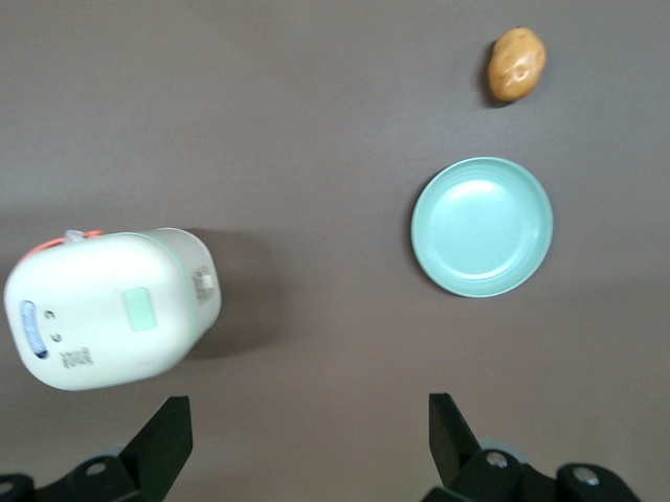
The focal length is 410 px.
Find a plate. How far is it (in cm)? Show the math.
Pixel: (483, 220)
Edges: (411, 226), (552, 226)
Span in pixels = 552 − 411 = 141 px
Actual span ≈ 19.9 cm
Depth = focal length × actual span ÷ span in pixels = 410 × 19.9 ÷ 141 = 57.9 cm
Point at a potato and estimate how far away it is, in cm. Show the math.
Pixel: (519, 54)
Edges: (491, 58), (542, 71)
Span in pixels = √((542 − 491)² + (71 − 58)²) = 53 px
Actual span ≈ 6.6 cm
Depth = focal length × actual span ÷ span in pixels = 410 × 6.6 ÷ 53 = 51.1 cm
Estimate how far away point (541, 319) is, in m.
0.609
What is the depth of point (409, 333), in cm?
61.0
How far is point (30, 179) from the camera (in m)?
0.577
